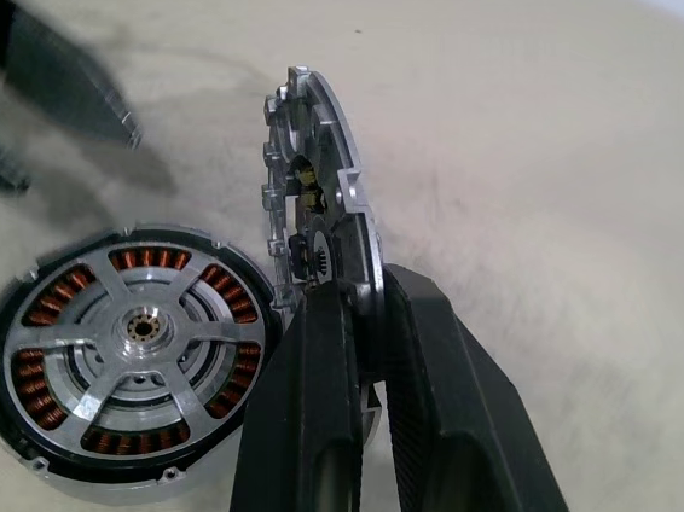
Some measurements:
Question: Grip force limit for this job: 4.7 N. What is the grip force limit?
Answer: The grip force limit is 4.7 N.

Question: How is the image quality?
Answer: Somewhat soft and grainy

Question: Tell me the distance from the camera to the spot near (313, 207). (in centimeters)
Answer: ~12.4 cm

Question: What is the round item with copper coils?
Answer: It looks like an electric motor with a spoked metal rotor.

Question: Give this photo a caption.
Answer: A black gripper holds a round metal part upright beside an open motor on a pale surface.

